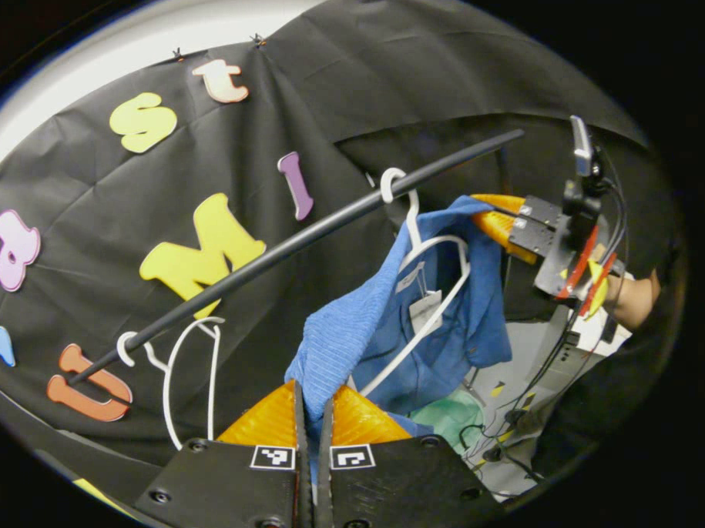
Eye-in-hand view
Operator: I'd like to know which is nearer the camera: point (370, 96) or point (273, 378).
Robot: point (370, 96)
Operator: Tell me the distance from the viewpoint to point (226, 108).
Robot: about 21.7 inches
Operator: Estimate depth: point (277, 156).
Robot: about 29.5 inches
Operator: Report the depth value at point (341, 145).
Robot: about 35.8 inches
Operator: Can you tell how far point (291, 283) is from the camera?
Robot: about 33.3 inches
